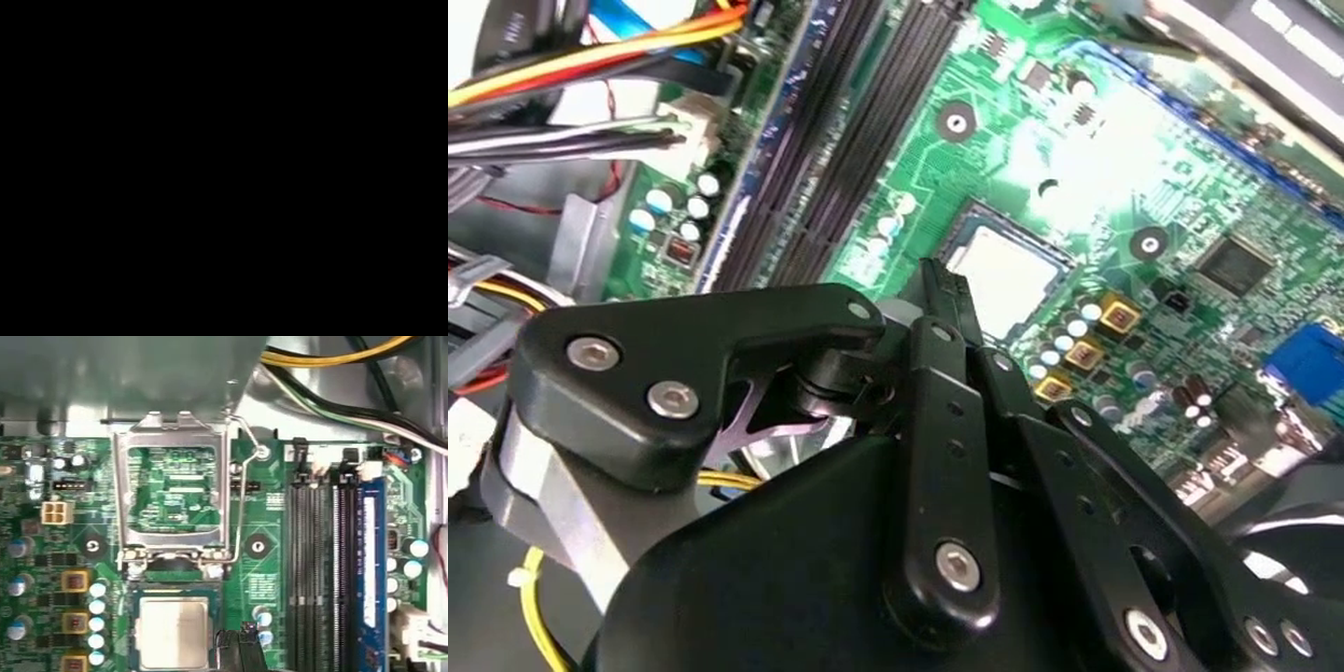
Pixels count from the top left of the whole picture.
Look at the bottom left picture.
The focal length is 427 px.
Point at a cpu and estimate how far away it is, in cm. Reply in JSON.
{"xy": [172, 634], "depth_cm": 18.9}
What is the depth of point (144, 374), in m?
0.12
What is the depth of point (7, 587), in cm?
19.2
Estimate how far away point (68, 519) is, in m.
0.19
